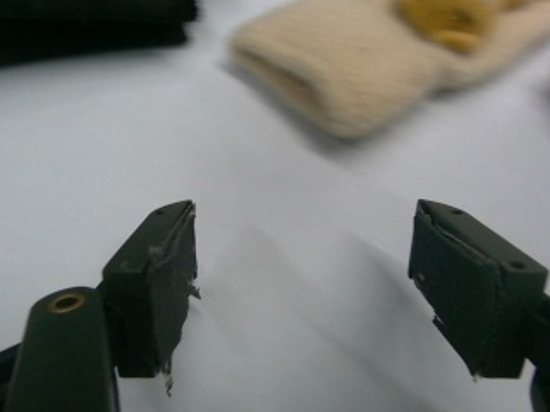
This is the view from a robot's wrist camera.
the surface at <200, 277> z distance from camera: 11 centimetres
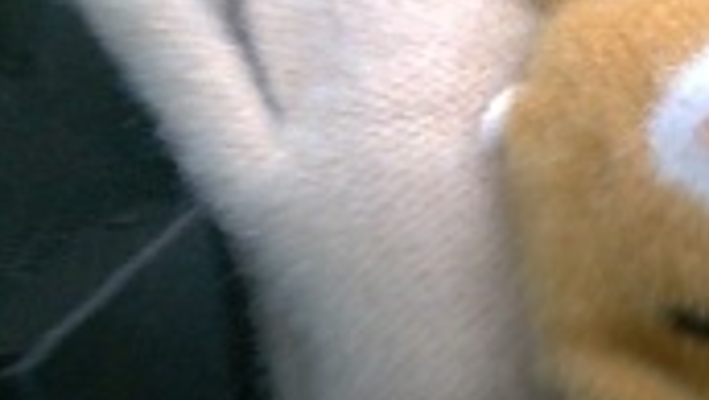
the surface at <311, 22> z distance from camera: 8 centimetres
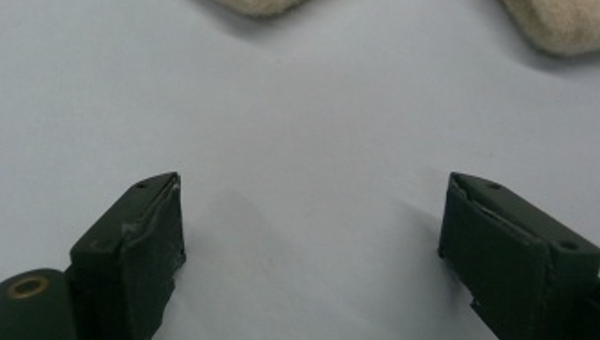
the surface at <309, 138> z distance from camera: 12 centimetres
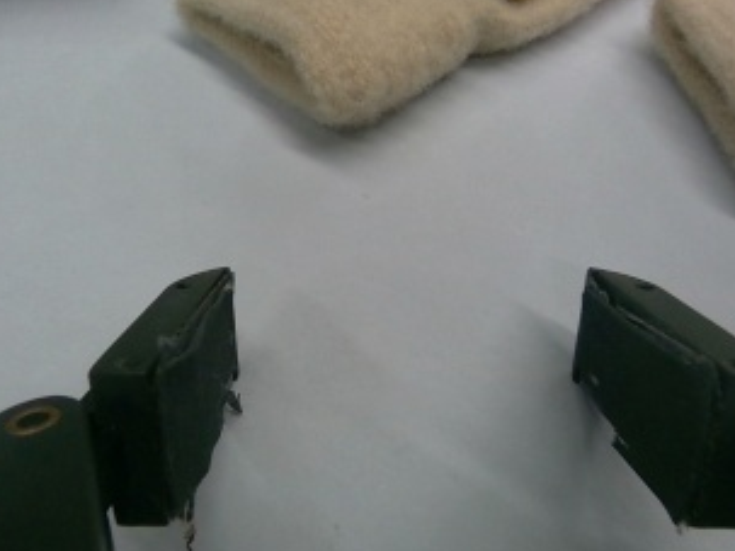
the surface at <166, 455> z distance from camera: 6 centimetres
